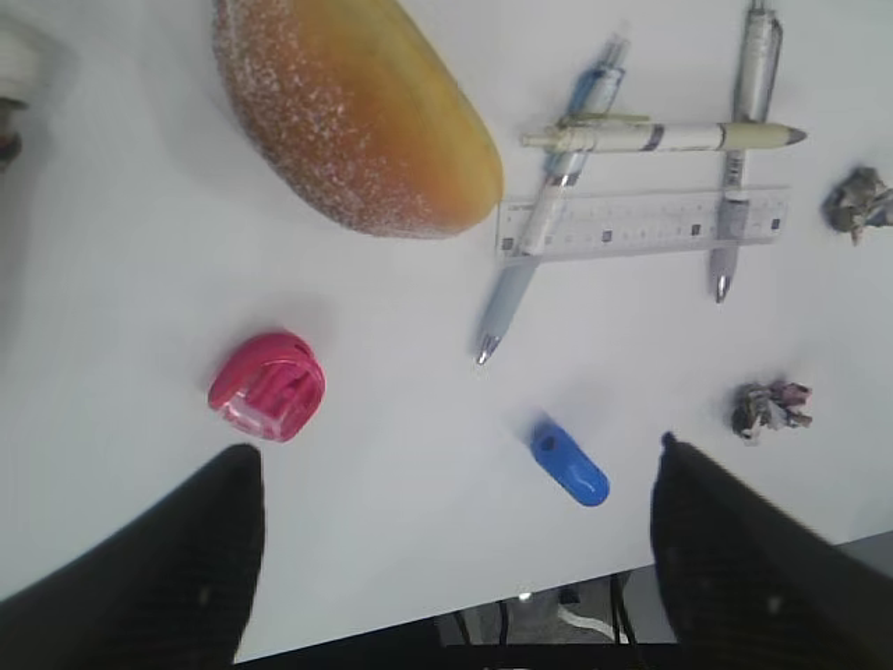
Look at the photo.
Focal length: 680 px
distance from camera to the pink sharpener at pixel <268, 391> = 261 millimeters
object width the pink sharpener at pixel <268, 391> = 38 millimeters
